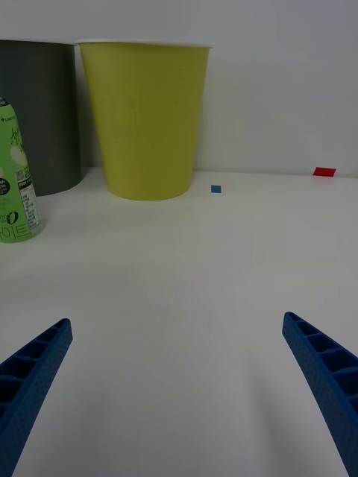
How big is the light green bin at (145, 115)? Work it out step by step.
True span: about 22.6 cm
Edge pixels: (138, 200), (144, 43)
Apparent span = sqrt((144 - 138)^2 + (200 - 43)^2) = 157 px
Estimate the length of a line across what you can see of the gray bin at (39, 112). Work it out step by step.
True span: about 22.6 cm
Edge pixels: (32, 42), (57, 193)
Apparent span = sqrt((57 - 32)^2 + (193 - 42)^2) = 153 px
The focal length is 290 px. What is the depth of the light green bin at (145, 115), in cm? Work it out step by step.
Distance from the camera = focal length * true span / apparent span = 290 * 22.6 / 157 = 41.7 cm
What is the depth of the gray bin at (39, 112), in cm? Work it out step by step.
Distance from the camera = focal length * true span / apparent span = 290 * 22.6 / 153 = 42.8 cm
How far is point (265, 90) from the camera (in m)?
0.560
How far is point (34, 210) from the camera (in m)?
0.380
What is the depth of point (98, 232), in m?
0.407
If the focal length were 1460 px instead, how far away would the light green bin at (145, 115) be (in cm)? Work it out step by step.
Distance from the camera = focal length * true span / apparent span = 1460 * 22.6 / 157 = 210.2 cm
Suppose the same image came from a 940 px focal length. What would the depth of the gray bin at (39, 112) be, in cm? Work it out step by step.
Distance from the camera = focal length * true span / apparent span = 940 * 22.6 / 153 = 138.8 cm
